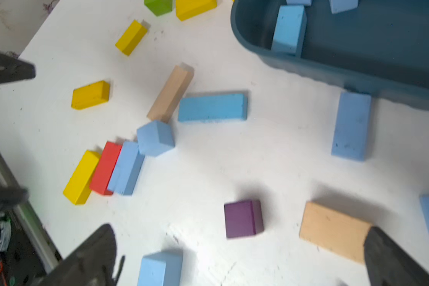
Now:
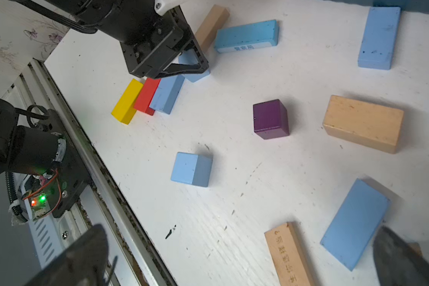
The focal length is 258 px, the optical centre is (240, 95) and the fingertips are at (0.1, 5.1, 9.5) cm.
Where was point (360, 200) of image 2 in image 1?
out of view
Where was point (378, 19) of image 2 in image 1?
[350, 107]
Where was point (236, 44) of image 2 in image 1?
[202, 119]
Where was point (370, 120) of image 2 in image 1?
[346, 235]
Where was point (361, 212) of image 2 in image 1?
out of view
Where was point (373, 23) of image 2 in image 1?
[345, 111]
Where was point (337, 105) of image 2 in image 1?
[313, 214]
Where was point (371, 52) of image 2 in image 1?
[344, 146]
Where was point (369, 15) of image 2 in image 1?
[341, 99]
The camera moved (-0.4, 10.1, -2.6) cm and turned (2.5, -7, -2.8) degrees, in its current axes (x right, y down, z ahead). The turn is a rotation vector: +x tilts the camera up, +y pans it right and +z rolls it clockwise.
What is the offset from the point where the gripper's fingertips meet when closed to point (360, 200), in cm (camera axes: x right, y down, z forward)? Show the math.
Match in image 1: out of view, so can't triangulate
Depth by eye ≈ 21.3 cm
Right of the camera ≈ 9.9 cm
Down from the camera ≈ 8.1 cm
From the fingertips = (right, down, depth) - fingertips = (9.9, 8.1, 21.3) - (0.1, 5.1, 9.5) = (9.8, 3.0, 11.8) cm
Between the fingers? no
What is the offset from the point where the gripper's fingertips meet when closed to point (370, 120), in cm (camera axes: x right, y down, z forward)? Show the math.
Match in image 1: (346, 235)
Lens distortion: small
Corrected for the turn = (346, 235) rotated by (-2.5, 7, 2.8) degrees = (380, 265)
Parallax in y = 265 - 120 = 145 px
Pixels from centre = 265 - 95 = 170 px
Depth = (focal length × move down - pixels from centre × move ahead) / parallax = (258 × 10.1 - 170 × (-2.6)) / 145 = (2605.8 - (-442)) / 145 = 3047.8 / 145 = 21.0 cm
Right of the camera = (x - centre x) × depth / focal length = (370 - 240) × 21.0 / 258 = 10.6 cm
Down from the camera = (y - centre y) × depth / focal length = (120 - 95) × 21.0 / 258 = 2.0 cm
From the fingertips = (right, down, depth) - fingertips = (10.6, 2.0, 21.0) - (0.1, 5.1, 9.5) = (10.5, -3.1, 11.5) cm
Between the fingers? no
